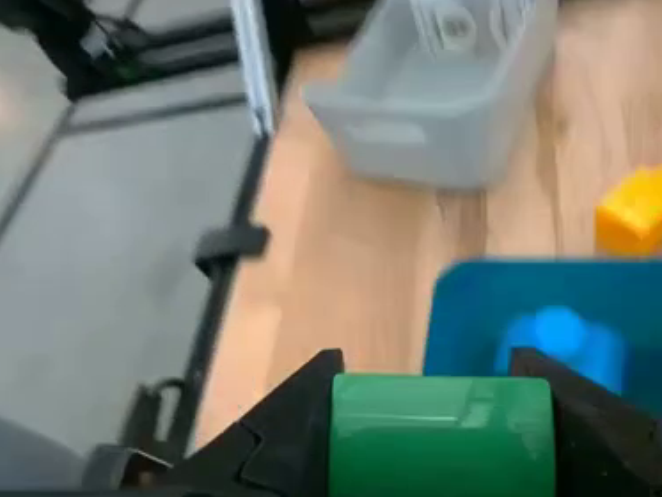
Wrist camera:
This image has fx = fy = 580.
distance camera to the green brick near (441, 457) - 0.077 meters.
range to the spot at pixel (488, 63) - 0.458 meters.
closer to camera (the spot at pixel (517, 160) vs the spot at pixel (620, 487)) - The spot at pixel (620, 487).
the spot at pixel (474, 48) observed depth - 0.455 meters.
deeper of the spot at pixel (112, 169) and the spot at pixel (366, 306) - The spot at pixel (112, 169).
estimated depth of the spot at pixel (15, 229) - 2.015 meters.
